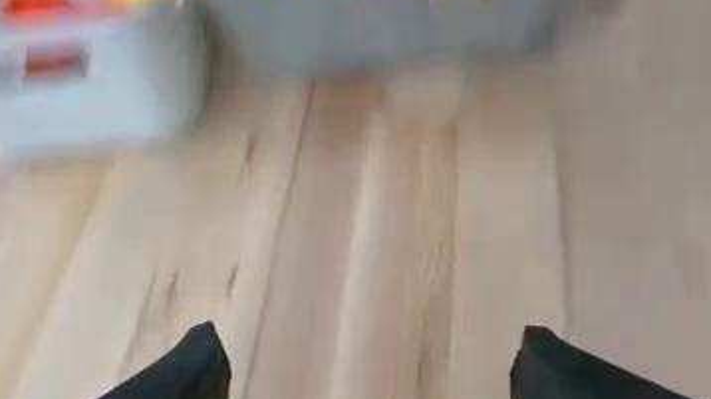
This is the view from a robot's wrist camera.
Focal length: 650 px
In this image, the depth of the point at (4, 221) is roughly 30.8 centimeters.
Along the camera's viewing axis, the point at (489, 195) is 29.4 centimeters out.
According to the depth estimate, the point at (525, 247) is 27.4 centimeters from the camera.
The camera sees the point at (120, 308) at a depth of 26.9 centimeters.
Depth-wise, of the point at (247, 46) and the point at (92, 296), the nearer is the point at (92, 296).
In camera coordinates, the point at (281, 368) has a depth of 24.6 centimeters.
